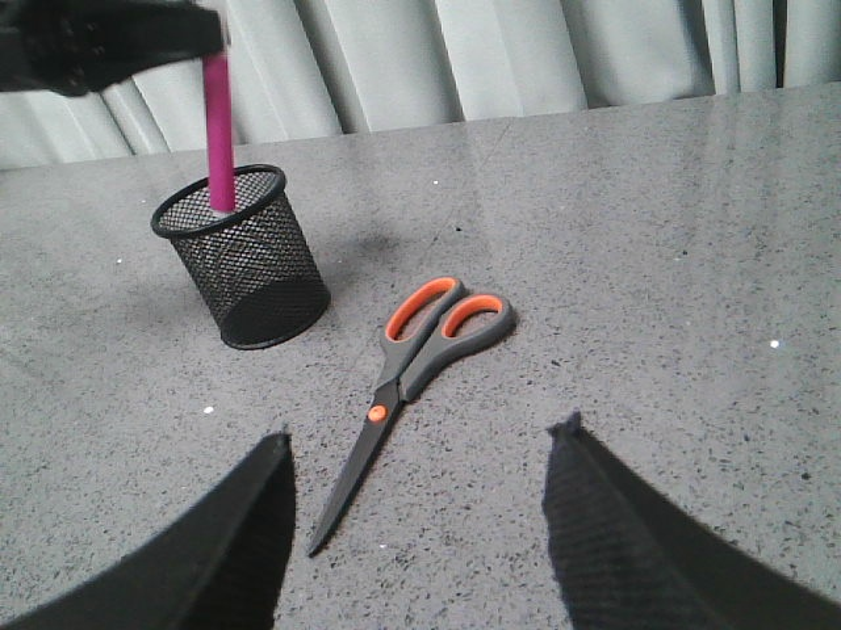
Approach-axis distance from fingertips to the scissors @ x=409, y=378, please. About 0.226 meters along the axis.
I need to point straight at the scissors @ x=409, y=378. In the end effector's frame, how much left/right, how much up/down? You'd move 0.007 meters to the left and 0.098 meters down.
